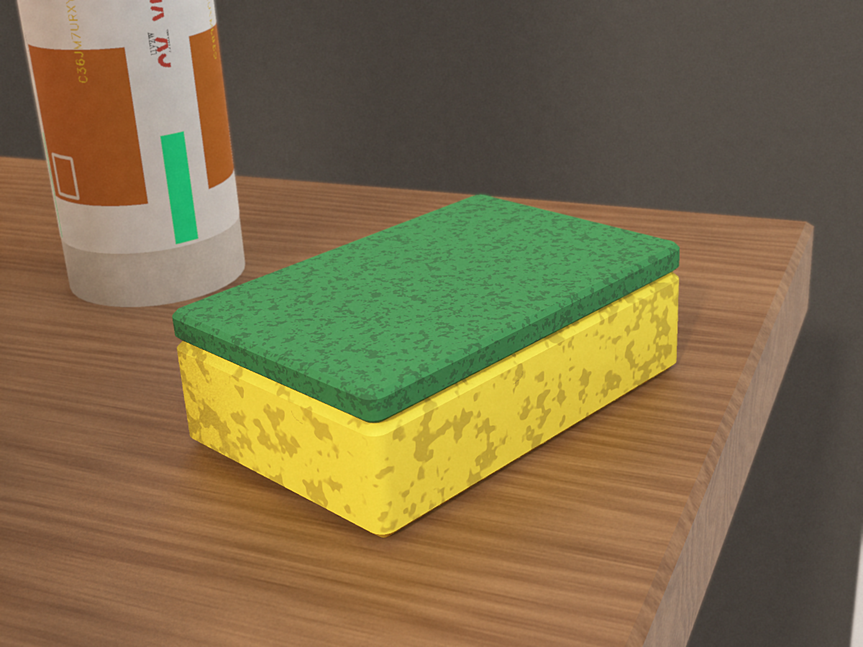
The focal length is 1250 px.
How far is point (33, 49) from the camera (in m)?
0.311
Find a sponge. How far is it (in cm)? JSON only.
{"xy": [426, 354], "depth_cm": 22.4}
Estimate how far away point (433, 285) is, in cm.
25.4
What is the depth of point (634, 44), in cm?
61.9
